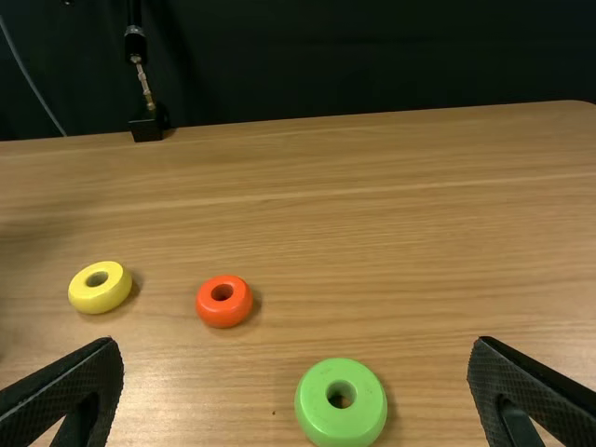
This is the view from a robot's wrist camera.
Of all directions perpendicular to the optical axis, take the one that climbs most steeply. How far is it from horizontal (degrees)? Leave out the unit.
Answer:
53
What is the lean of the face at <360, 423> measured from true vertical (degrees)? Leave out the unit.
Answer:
88
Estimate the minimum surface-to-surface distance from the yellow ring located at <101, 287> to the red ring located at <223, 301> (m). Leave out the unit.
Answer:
0.067
